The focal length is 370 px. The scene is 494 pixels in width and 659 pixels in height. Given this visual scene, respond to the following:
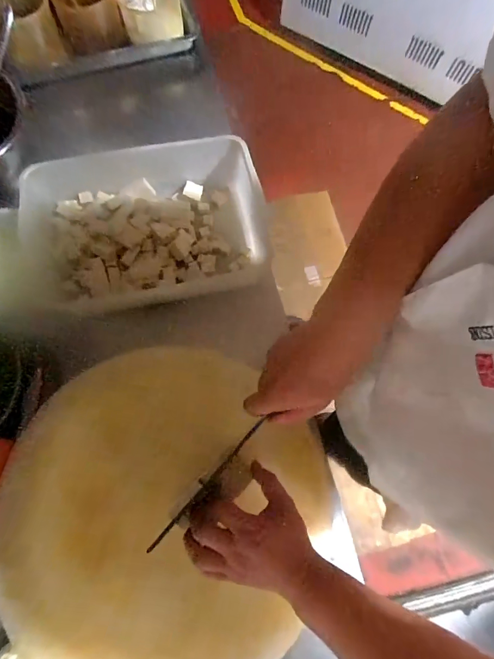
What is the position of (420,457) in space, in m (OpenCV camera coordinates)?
(0.136, 0.100, 0.288)

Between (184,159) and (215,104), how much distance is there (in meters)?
0.426

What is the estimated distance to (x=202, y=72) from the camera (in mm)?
903

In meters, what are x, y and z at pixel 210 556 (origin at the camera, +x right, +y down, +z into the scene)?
(-0.041, 0.252, 0.409)

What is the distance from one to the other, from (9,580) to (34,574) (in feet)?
0.095

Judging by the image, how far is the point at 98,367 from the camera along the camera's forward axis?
0.569 m

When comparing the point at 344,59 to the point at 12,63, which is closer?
the point at 12,63

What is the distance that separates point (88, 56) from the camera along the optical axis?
796 mm

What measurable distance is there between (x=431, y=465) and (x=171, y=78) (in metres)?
0.996

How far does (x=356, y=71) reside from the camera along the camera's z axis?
199.3cm

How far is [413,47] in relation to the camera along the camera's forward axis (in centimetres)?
182.9

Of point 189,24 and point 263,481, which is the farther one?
point 189,24

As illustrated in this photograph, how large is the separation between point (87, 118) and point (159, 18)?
269 mm

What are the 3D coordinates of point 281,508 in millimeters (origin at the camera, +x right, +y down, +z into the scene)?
(42, 218, 447)

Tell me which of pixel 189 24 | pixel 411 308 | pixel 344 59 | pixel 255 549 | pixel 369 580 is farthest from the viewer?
pixel 344 59

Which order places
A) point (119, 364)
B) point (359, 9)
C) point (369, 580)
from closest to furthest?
point (119, 364)
point (369, 580)
point (359, 9)

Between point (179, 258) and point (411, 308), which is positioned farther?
point (179, 258)

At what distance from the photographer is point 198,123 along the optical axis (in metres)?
1.007

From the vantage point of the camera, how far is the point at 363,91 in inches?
78.34

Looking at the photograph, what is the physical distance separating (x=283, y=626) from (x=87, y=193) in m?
0.765

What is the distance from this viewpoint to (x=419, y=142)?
312 millimetres

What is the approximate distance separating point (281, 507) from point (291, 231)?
54.86 inches

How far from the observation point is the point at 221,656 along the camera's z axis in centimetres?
48.1
